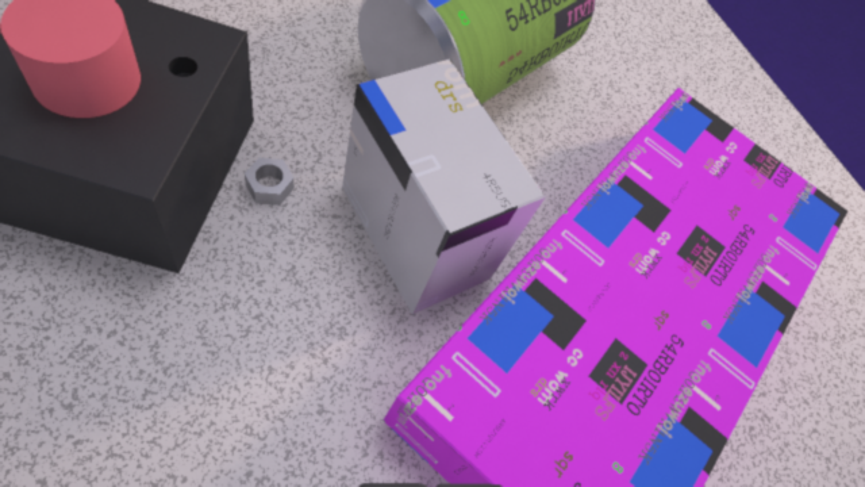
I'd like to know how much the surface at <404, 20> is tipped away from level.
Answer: 90°
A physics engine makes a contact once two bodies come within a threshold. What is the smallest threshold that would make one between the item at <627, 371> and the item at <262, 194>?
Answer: 4 in
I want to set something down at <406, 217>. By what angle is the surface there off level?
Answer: 90°
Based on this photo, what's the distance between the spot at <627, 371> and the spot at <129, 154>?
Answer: 8 in
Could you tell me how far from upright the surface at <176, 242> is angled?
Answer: 0°
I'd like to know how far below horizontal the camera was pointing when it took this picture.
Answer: 59°
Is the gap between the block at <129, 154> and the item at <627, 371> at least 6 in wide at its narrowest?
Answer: Nope
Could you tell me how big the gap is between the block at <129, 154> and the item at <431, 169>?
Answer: 2 in
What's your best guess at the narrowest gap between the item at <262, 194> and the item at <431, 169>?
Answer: 1 in
